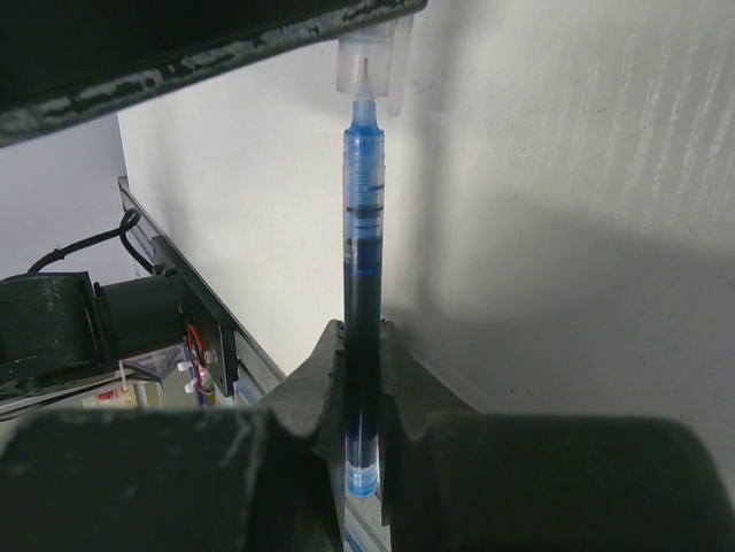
Is distance camera to the surface at x=654, y=58 smaller than 1.9 inches?
A. No
B. Yes
A
I'm trying to tell which is farther from the camera, the surface at x=152, y=202 or the surface at x=232, y=247.
A. the surface at x=232, y=247
B. the surface at x=152, y=202
B
depth from camera for the surface at x=77, y=234
A. 23.4 inches
B. 16.3 inches
A
Distance of the surface at x=340, y=373 from the lens?
A. 3.9 inches
B. 1.2 inches
C. 1.8 inches
D. 2.6 inches
A
What is the Euclidean distance between the surface at x=77, y=234 and the surface at x=232, y=247?
A. 56.4 inches
B. 31.6 inches
C. 100.4 inches
D. 17.8 inches
D
